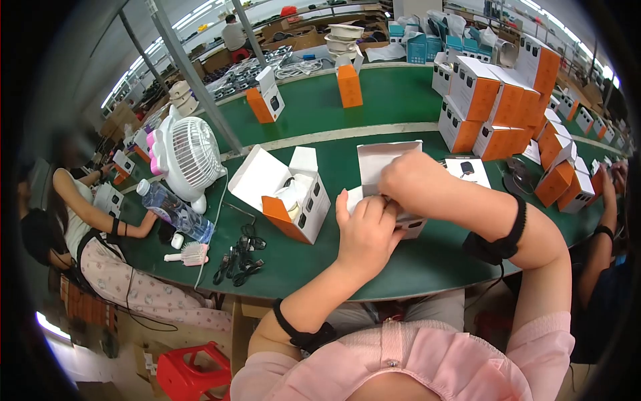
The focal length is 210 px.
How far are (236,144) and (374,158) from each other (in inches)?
17.06

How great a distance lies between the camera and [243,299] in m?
0.75

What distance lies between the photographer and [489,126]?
33.1 centimetres

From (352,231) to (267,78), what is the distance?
1.777ft

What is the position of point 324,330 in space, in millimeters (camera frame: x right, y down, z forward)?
(-10, 225, 310)

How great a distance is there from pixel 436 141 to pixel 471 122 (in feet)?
0.99

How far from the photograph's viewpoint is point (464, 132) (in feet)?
1.23

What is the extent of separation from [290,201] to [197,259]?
31.9 centimetres

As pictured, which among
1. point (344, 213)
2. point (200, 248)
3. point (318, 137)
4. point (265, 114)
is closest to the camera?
point (344, 213)

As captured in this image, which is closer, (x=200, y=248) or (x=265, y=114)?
(x=200, y=248)

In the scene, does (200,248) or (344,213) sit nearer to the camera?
(344,213)

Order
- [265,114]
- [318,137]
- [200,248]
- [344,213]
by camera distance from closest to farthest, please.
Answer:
1. [344,213]
2. [200,248]
3. [318,137]
4. [265,114]

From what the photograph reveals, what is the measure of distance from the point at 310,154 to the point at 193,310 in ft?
2.67

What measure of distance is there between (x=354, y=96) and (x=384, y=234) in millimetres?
477

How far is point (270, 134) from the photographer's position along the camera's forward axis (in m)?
0.69

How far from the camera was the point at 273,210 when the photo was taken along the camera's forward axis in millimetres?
309

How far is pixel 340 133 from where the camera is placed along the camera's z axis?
0.54 metres

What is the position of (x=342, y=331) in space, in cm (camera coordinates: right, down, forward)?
(3.3, 33.4, 46.0)

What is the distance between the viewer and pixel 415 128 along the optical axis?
0.50 meters

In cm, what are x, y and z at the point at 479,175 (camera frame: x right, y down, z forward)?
(34.6, -6.4, 38.0)

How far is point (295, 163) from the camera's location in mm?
355

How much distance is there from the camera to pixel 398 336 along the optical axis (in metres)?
0.23
